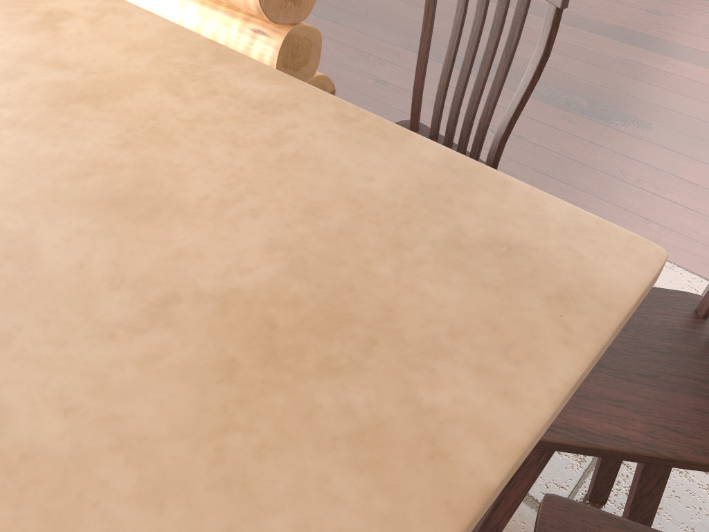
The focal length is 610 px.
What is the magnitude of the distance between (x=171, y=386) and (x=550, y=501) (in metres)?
0.63

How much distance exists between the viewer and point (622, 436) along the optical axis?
102 centimetres

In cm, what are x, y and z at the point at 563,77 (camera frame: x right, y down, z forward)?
(122, -109, 356)

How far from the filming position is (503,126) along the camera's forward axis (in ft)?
4.66

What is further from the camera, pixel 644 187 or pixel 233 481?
pixel 644 187

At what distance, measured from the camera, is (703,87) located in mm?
3466

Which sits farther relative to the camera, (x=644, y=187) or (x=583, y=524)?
(x=644, y=187)

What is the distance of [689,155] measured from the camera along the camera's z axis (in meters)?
3.01

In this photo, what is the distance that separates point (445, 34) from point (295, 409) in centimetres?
381

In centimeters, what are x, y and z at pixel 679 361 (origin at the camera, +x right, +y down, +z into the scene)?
(59, 17, 112)

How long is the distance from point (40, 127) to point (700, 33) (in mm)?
4224

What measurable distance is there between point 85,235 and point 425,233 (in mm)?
433

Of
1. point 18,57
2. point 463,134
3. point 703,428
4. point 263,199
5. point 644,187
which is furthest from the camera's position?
point 644,187

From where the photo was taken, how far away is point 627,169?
2941mm

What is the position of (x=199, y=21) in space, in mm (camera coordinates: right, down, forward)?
(-847, -1330, 3346)

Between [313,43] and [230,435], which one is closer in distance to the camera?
[230,435]

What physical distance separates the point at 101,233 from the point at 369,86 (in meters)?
2.93

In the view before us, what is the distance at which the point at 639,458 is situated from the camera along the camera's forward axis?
3.28 ft

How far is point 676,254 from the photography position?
8.30 feet

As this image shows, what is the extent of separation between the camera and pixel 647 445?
101cm

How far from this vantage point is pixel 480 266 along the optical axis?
0.74m

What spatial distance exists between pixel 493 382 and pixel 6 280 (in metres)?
0.57

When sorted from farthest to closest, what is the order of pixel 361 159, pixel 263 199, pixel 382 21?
1. pixel 382 21
2. pixel 361 159
3. pixel 263 199
